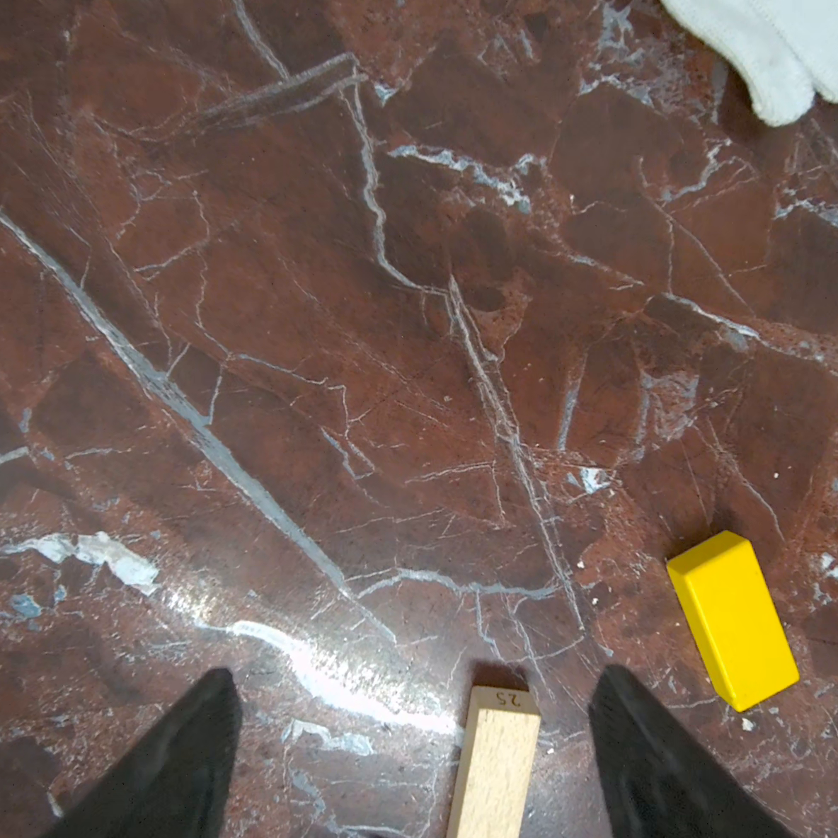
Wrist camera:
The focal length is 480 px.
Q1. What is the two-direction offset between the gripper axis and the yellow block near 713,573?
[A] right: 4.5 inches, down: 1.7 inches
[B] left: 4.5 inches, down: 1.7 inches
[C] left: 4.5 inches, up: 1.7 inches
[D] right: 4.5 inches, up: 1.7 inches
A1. A

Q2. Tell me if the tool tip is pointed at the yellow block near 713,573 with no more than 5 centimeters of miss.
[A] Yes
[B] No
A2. B

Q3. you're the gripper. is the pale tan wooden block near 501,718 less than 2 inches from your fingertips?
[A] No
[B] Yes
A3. A

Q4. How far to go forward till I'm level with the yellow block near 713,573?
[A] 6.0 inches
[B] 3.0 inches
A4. B

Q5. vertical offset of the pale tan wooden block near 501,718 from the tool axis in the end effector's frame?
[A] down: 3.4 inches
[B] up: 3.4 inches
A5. A

